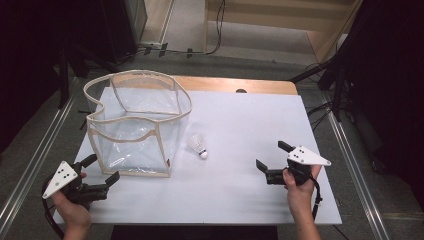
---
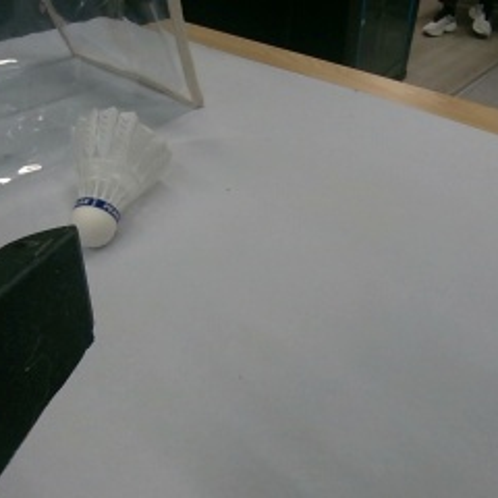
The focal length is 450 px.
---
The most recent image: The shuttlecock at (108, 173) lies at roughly 26.4cm from the camera.
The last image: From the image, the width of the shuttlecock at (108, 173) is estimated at 5.0cm.
